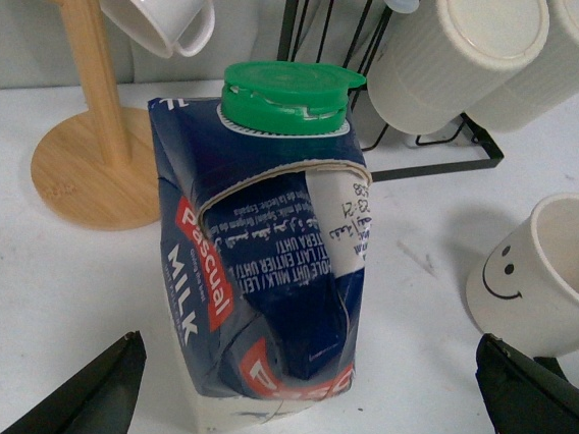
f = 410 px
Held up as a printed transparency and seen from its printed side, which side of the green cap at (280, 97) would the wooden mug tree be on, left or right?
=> Left
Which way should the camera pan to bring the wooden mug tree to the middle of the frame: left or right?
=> Left
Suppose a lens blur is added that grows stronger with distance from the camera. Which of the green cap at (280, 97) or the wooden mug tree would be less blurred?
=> The green cap
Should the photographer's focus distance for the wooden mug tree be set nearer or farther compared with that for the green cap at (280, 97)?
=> Farther
